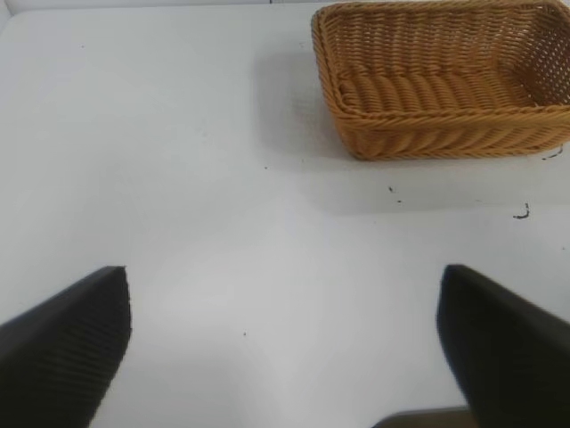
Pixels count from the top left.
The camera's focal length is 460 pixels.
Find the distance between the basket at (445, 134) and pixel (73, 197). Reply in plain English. Best guess: 36.6 cm.
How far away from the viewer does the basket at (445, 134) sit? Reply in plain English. Its depth is about 43.7 cm.
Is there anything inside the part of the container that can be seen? No, the visible part of its inside is empty.
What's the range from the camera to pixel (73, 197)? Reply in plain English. Roughly 45.7 cm from the viewpoint.
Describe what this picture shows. A brown woven basket sits on a white surface with a few small dark marks, with dark blurry shapes at the lower left and right edges.
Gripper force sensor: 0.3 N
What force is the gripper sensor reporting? 0.3 N
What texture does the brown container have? It has a woven, wicker-like texture.
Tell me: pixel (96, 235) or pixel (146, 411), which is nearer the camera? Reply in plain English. That's pixel (146, 411).
